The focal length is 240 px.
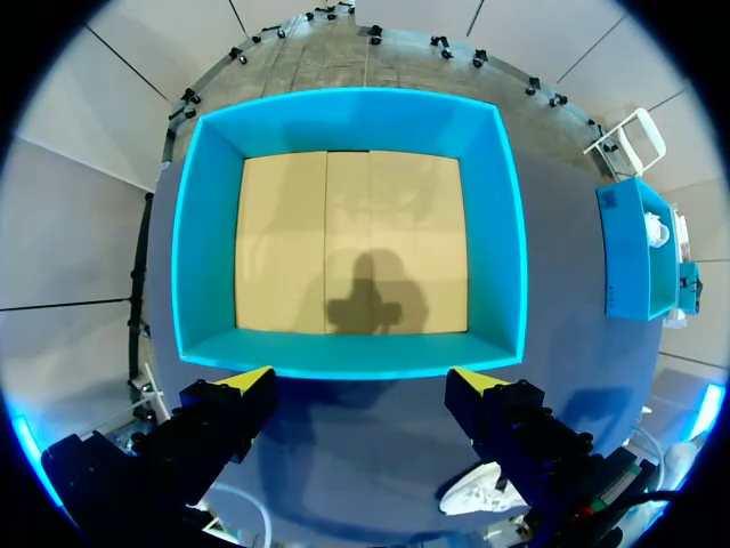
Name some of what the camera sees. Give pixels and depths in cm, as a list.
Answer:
- teal shoebox [207,252]: 26.4 cm

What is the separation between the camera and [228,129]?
243 millimetres

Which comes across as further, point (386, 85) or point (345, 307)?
point (386, 85)

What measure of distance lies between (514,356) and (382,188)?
282 millimetres

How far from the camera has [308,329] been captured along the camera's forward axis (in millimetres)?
339

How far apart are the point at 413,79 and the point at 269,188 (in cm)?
134.3

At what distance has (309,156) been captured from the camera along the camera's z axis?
0.337m

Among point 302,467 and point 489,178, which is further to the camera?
point 302,467

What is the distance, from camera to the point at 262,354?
23.4cm

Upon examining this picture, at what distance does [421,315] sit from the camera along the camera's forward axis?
33.8cm

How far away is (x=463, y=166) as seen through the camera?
12.73 inches

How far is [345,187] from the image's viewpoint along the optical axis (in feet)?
1.110

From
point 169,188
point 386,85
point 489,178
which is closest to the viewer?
point 489,178

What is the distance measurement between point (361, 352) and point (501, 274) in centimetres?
18.3

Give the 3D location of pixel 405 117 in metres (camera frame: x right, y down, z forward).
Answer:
(0.052, -0.202, 0.248)

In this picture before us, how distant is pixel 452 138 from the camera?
28.4cm

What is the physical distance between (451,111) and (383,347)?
0.976 ft

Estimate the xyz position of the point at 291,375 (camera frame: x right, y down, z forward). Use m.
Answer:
(-0.066, 0.087, 0.202)
